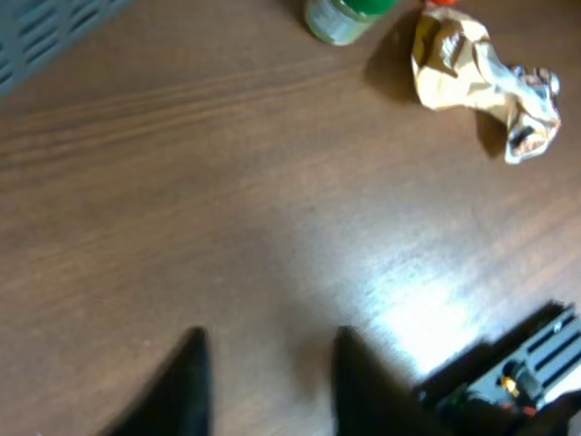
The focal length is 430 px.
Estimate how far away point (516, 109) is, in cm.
46.6
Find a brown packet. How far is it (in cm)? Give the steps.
Pixel: (464, 77)
Opposite edges: (415, 39), (554, 134)
Apparent size = sqrt((554 - 415)**2 + (134 - 39)**2) = 168 px
True size ~ 18.4 cm
Depth = focal length * true size / apparent size = 430 * 18.4 / 168 = 47.1 cm
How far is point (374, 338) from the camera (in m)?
0.40
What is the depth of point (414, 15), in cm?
48.2
